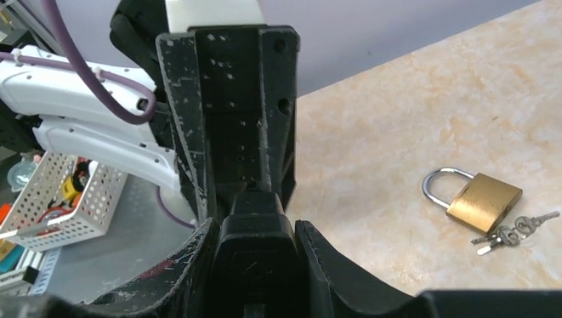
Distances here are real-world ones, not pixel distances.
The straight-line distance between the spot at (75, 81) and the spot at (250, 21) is 23.9 centimetres.
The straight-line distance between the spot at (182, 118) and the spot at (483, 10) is 66.8 centimetres.
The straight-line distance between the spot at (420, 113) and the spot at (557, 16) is 25.3 centimetres.
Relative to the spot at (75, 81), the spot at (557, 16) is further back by 20.3 centimetres.
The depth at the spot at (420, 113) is 55.8 centimetres.
